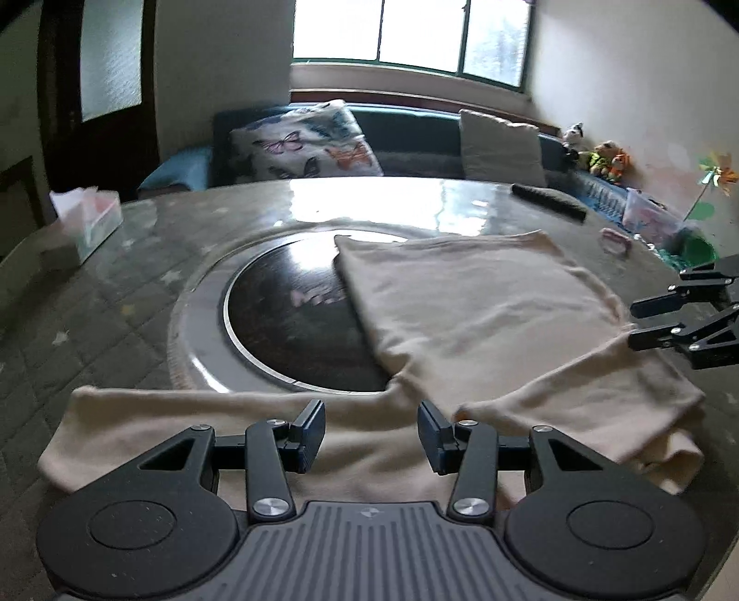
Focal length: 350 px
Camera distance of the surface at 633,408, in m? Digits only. 0.201
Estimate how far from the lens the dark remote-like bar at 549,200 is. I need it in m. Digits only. 0.586
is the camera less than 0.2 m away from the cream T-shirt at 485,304 No.
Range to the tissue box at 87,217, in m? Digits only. 0.308
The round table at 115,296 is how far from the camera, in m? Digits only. 0.269
